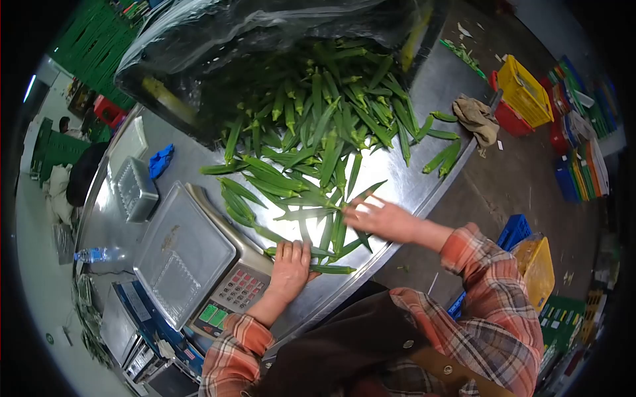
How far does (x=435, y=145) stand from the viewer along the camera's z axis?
1.623 feet

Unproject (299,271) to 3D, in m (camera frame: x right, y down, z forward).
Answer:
(-0.045, 0.145, 0.388)

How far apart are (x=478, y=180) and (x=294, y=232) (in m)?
1.441

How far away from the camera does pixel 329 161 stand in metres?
0.461

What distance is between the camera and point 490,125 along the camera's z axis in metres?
0.419

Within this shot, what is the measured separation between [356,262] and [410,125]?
37.5 centimetres

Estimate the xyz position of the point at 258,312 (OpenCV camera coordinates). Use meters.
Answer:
(-0.118, 0.212, 0.326)

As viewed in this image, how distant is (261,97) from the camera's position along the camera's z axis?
450mm

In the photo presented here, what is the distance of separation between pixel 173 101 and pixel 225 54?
0.917 feet

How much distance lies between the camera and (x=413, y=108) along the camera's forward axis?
49.2 cm

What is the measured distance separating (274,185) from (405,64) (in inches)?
18.64

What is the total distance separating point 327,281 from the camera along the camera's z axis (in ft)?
1.514

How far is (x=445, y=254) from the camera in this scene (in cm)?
31.8

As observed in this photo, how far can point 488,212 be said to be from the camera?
47.46 inches

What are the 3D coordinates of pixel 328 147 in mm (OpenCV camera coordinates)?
(13, -117, 455)

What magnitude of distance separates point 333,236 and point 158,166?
0.584 meters

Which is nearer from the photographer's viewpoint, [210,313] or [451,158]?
[210,313]

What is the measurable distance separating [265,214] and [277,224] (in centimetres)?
4.2

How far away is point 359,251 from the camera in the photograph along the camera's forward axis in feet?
1.574
